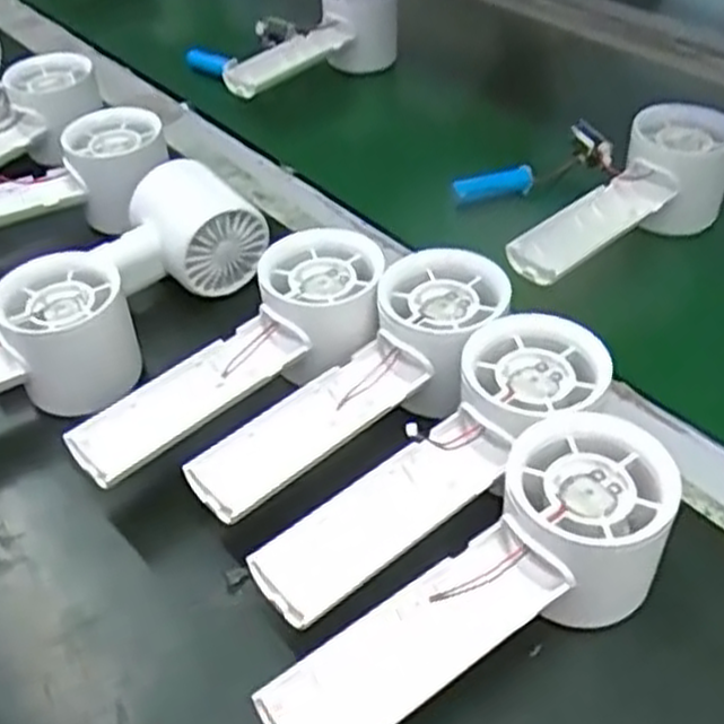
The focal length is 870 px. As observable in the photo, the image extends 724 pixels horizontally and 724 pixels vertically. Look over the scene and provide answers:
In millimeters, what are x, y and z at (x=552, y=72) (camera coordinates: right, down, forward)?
(329, -499, 1499)

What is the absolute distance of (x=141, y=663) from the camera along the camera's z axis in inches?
12.37

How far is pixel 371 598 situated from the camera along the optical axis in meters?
0.298

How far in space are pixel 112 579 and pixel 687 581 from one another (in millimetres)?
218

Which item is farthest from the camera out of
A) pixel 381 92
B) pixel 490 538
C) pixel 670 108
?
pixel 381 92

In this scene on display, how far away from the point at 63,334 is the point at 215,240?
10.1 centimetres

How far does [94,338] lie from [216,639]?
0.142 metres

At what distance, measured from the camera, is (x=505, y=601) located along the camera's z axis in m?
0.293

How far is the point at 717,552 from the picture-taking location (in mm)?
335

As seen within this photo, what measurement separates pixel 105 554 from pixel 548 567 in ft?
0.572

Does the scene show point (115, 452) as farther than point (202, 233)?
No

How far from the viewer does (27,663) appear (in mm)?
312

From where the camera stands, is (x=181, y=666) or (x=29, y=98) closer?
(x=181, y=666)

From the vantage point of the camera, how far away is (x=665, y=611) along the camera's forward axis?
0.320 m

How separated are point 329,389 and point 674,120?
28.0cm

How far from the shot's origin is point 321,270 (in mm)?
409

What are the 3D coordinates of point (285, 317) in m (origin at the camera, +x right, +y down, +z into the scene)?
(-0.035, -0.020, 0.392)

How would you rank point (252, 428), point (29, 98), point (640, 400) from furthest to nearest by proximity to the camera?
1. point (29, 98)
2. point (640, 400)
3. point (252, 428)

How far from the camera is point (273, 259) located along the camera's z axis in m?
0.405

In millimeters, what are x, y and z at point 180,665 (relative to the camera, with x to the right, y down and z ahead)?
(-65, 109, 313)

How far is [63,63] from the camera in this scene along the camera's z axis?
0.566 m

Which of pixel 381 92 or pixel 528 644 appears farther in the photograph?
pixel 381 92

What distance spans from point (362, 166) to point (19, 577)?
562mm
